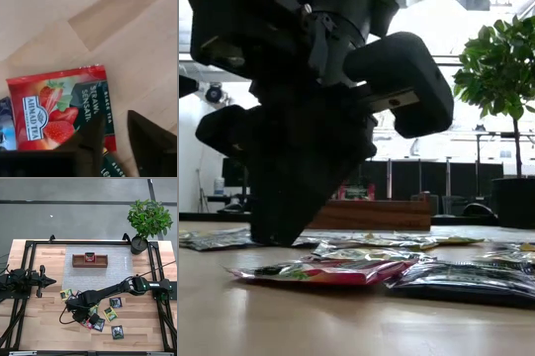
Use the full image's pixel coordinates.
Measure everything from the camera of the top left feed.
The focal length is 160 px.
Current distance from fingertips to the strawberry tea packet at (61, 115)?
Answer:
approx 1.8 inches
